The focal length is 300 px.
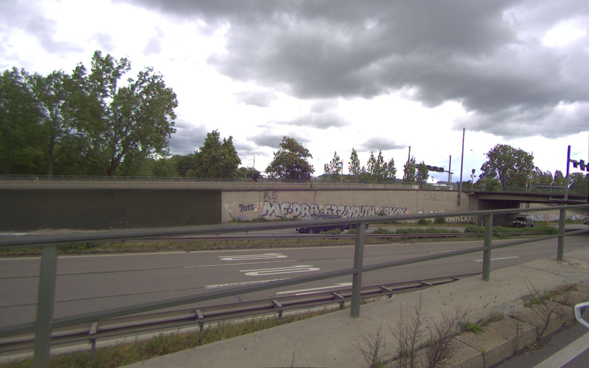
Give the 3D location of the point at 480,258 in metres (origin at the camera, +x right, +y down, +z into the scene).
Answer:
(12.41, 4.69, 20.37)

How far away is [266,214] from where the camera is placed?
121 ft

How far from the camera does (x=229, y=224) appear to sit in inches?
1249

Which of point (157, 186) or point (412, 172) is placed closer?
point (157, 186)

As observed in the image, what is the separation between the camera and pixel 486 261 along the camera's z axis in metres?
19.5

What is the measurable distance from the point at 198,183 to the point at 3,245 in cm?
2542

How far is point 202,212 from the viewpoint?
109 feet

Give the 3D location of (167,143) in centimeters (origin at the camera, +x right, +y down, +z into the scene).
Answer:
(-1867, -591, 4384)

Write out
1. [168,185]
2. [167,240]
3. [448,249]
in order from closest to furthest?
[167,240], [448,249], [168,185]

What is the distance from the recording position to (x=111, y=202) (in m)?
28.7

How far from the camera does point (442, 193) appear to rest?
5707cm

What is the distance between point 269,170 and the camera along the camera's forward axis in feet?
167

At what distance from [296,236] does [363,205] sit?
82.3 feet

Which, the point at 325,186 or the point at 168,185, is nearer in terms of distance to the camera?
the point at 168,185

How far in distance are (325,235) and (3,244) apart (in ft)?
61.0

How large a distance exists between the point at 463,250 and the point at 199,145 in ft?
113

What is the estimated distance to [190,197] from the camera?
32.3 metres

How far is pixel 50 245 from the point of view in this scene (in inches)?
572

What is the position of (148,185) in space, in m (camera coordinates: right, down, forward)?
(-17.68, -0.02, 36.09)

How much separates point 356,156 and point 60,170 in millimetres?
49220

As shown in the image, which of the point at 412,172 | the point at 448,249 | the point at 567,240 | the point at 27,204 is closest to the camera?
the point at 448,249

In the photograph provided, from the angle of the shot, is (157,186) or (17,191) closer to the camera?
(17,191)

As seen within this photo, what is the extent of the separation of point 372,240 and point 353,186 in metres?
19.5
